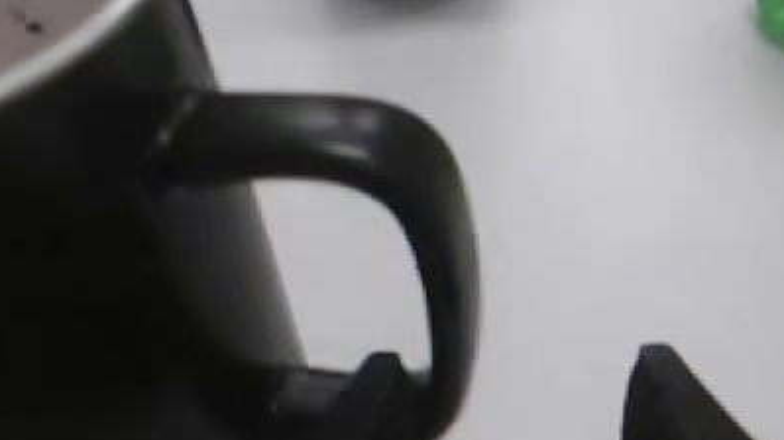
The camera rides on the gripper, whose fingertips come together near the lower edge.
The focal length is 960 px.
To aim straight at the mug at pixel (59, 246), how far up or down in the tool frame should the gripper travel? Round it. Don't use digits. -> up by three centimetres
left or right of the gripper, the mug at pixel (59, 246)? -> left
